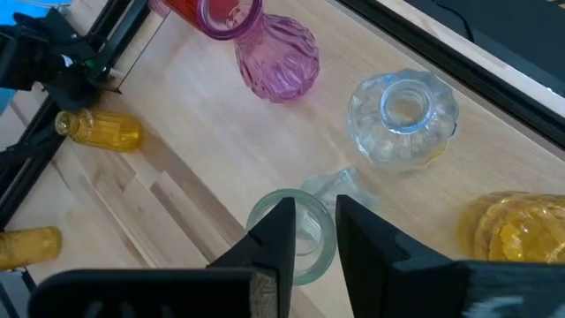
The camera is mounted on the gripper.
- To carry something from the yellow vase at (99, 128) over to the pink vase at (277, 56), which direction in the camera image does the arm travel, right or left?
- right
- Suppose a grasp at the current spot misses the yellow vase at (99, 128). Seen from the camera, which side of the empty grasp is the yellow vase at (99, 128) on, left or right?
- left
- If you set aside whichever of the yellow vase at (99, 128) and the pink vase at (277, 56) is farther from the camera, is the pink vase at (277, 56) what remains?
- yes
